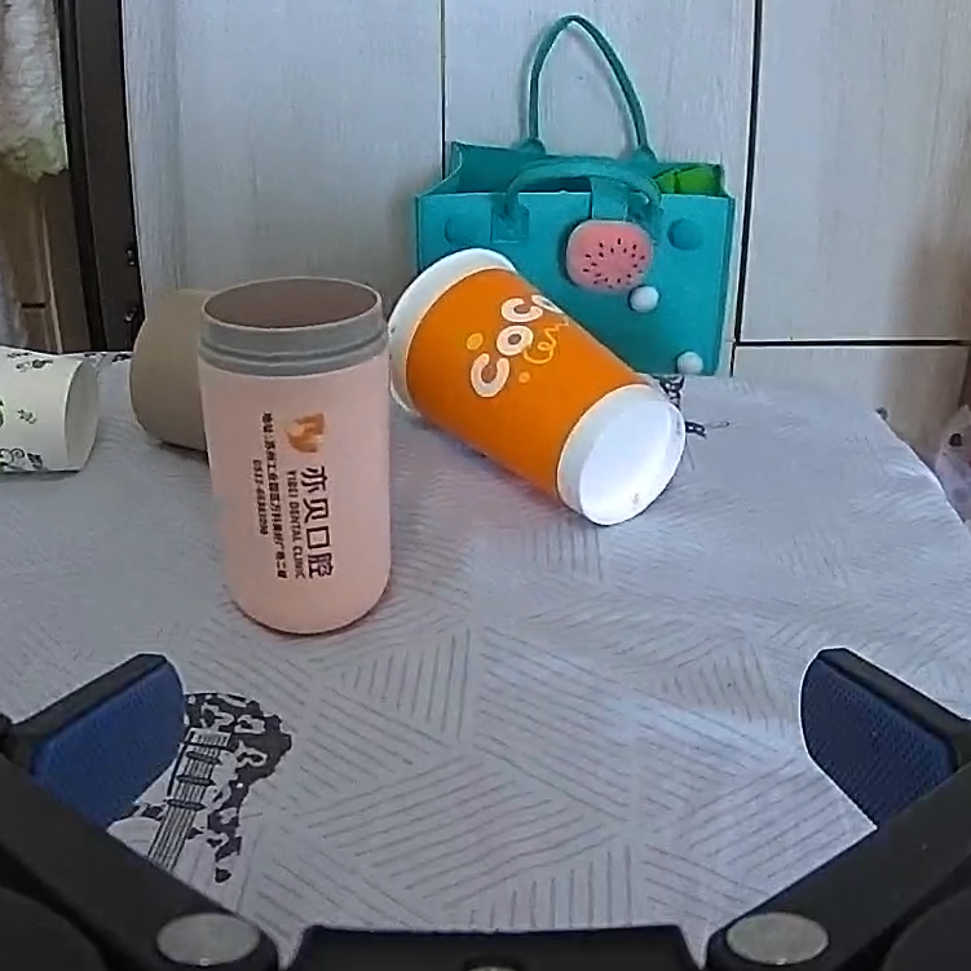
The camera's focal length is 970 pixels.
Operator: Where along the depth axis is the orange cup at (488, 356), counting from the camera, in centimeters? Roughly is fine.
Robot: 42 cm from the camera.
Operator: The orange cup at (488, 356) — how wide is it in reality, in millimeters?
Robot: I'd say 70 mm.
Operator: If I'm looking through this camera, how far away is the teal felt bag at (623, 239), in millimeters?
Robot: Close to 853 mm.
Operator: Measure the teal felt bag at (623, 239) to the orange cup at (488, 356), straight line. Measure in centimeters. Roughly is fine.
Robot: roughly 47 cm
